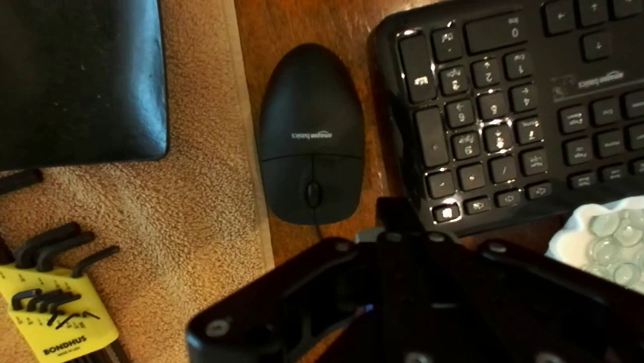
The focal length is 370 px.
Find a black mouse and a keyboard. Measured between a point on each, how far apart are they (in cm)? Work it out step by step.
Black mouse: pixel (312, 121), depth ≈ 20.0 cm
Keyboard: pixel (513, 74), depth ≈ 20.9 cm
Gap across the image ≈ 11.7 cm
Depth gap = 20.9 − 20.0 = 0.9 cm
Total distance = √(gap across the image² + depth gap²) = √(11.7² + 0.9²) = 11.7 cm
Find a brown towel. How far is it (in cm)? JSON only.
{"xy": [175, 208], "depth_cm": 23.0}
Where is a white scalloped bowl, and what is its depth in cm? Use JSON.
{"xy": [571, 241], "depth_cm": 20.0}
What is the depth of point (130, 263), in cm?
24.1
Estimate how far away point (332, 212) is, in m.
0.22
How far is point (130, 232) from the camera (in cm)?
23.7
